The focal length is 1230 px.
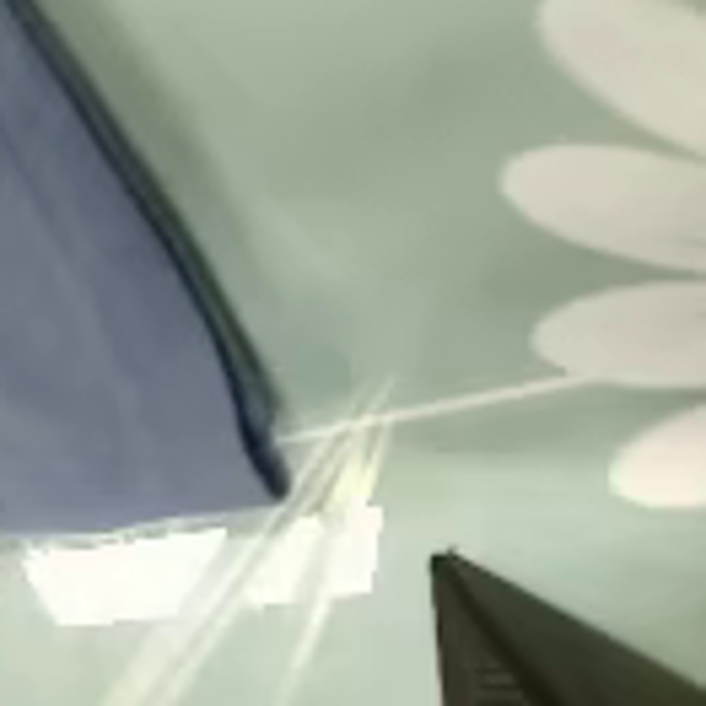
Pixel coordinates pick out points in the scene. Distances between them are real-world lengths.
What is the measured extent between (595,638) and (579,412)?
3.3 cm

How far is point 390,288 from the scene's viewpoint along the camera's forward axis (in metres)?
0.18

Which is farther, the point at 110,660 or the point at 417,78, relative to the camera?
the point at 110,660

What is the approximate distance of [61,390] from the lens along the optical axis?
217mm

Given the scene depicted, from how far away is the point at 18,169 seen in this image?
0.19 m

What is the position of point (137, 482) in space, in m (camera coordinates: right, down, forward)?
(-0.039, 0.024, 0.224)

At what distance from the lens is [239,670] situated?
0.24 meters

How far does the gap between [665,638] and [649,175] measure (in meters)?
0.08

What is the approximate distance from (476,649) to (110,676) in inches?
4.36

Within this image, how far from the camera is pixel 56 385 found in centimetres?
21.7

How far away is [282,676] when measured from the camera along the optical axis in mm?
240

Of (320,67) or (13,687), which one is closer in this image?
(320,67)

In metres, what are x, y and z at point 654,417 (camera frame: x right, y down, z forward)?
(0.041, 0.009, 0.178)

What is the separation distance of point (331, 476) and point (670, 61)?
0.288ft

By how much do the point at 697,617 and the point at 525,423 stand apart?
0.04 meters

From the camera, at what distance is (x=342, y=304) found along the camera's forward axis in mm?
186

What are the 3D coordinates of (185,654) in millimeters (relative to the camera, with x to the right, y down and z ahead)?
(-34, 61, 247)

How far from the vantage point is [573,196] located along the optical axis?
0.536 ft

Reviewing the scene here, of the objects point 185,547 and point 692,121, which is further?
point 185,547

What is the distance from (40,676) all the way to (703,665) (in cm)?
14.4

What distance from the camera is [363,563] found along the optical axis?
0.704 ft
